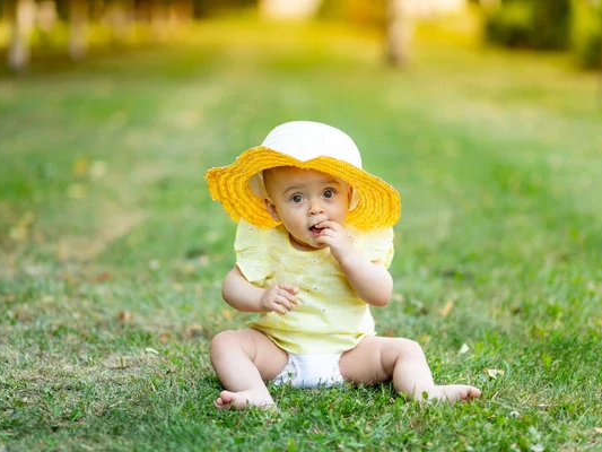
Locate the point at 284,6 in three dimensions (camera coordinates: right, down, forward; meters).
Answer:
(-1.10, -14.29, 55.00)

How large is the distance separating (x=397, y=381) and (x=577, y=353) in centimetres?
106

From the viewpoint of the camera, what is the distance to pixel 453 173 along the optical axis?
9.01m

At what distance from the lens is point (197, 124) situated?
1300cm

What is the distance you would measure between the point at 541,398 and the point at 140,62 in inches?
916

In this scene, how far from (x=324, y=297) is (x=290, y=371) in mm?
325

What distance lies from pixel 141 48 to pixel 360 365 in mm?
30076

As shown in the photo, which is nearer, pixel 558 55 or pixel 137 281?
pixel 137 281

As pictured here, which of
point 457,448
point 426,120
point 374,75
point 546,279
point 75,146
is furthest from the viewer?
point 374,75

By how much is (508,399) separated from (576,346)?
81cm

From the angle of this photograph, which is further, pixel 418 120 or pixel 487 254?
pixel 418 120

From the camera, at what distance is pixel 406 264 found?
18.4 ft

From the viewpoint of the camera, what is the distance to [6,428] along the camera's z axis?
2.94 m

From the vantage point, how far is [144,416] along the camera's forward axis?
118 inches

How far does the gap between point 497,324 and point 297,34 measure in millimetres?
35720

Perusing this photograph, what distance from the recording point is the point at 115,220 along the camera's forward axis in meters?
7.10

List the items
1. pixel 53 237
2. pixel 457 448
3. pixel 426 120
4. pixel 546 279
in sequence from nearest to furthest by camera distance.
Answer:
1. pixel 457 448
2. pixel 546 279
3. pixel 53 237
4. pixel 426 120

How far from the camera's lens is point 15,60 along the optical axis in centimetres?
2095

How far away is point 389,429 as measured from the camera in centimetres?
288

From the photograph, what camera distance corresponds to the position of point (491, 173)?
881 centimetres

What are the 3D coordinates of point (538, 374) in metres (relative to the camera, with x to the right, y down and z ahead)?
(0.98, 0.61, 3.48)

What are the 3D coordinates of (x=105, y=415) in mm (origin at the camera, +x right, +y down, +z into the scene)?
(-701, 678, 3029)

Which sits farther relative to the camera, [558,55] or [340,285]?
[558,55]
